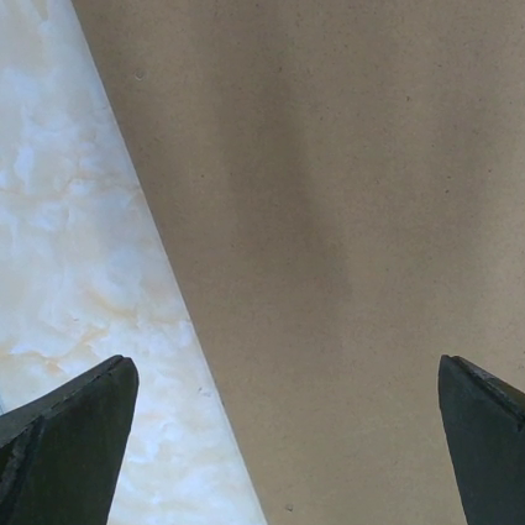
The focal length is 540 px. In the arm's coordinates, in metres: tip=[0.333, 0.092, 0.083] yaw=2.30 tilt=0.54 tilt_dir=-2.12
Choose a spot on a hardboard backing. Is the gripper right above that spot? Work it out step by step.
Hardboard backing: pixel (478, 179)
Going straight down, the gripper lands at: (313, 290)
Error right in the image ~ 0.056 m
Error up in the image ~ 0.044 m
Image right, in the arm's axes = (cos(yaw), sin(yaw)) = (cos(2.30), sin(2.30)) = (-0.666, 0.746)
Image up, in the arm's axes = (-sin(yaw), cos(yaw)) = (-0.746, -0.666)
Move = error right * image right + error up * image up = 0.056 * (-0.666, 0.746) + 0.044 * (-0.746, -0.666) = (-0.070, 0.012) m
New position = tip + move = (0.333, 0.092) + (-0.070, 0.012) = (0.263, 0.104) m
Distance to move = sqrt((-0.070)**2 + 0.012**2) = 0.071 m
Lined up (within 0.02 m)? 0.071 >= 0.02, so no
